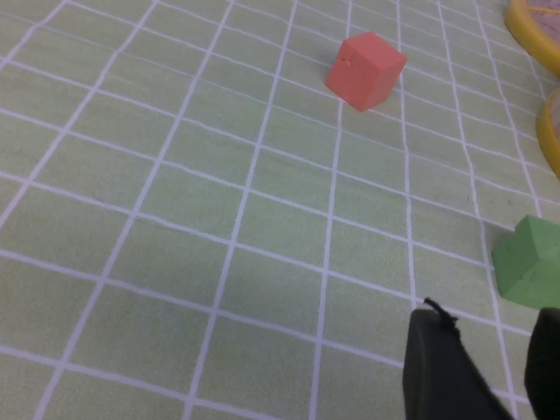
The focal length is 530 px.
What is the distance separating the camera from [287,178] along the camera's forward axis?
0.295 metres

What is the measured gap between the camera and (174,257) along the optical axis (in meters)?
0.235

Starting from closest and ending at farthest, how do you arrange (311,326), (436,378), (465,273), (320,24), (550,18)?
(436,378) < (311,326) < (465,273) < (320,24) < (550,18)

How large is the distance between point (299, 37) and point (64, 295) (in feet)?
0.911

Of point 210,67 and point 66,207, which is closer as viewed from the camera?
point 66,207

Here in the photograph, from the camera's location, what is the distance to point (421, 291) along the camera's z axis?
0.270 meters

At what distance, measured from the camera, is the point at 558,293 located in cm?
27.9

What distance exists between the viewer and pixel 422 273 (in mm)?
279

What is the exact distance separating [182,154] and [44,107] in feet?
0.239

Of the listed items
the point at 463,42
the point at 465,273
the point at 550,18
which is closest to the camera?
the point at 465,273

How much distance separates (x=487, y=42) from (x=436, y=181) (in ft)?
0.827

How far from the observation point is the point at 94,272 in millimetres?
218

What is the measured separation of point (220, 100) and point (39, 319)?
0.172m

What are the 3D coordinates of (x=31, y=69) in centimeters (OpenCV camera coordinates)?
(-13.3, -7.6, 28.7)

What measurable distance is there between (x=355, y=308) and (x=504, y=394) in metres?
0.079

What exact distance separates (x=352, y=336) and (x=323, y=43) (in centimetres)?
25.5

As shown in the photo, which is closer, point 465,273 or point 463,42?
point 465,273

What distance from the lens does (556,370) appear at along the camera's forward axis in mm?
101

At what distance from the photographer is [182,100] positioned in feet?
1.018

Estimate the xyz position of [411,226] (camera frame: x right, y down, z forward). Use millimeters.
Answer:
(75, 9, 301)

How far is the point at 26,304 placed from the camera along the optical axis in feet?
0.656

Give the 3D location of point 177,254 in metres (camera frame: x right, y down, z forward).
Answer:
(-0.046, 0.020, 0.237)

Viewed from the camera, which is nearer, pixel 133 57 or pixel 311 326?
pixel 311 326
